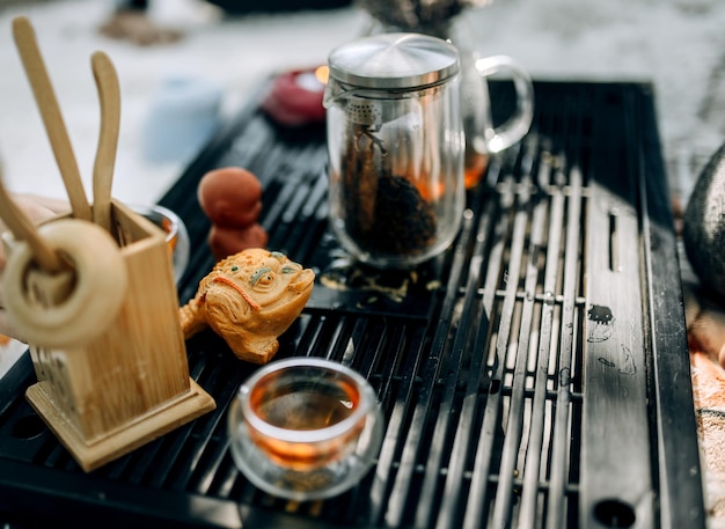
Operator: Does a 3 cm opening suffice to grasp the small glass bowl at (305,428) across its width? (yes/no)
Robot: No
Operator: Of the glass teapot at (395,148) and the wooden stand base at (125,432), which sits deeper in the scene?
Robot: The glass teapot
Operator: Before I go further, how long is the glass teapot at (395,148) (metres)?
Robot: 0.126 m
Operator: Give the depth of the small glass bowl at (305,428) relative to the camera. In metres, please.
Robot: 0.530 m
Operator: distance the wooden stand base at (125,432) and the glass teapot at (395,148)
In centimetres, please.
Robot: 21.2 cm
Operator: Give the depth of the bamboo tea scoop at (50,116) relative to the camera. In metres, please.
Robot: 0.499 m
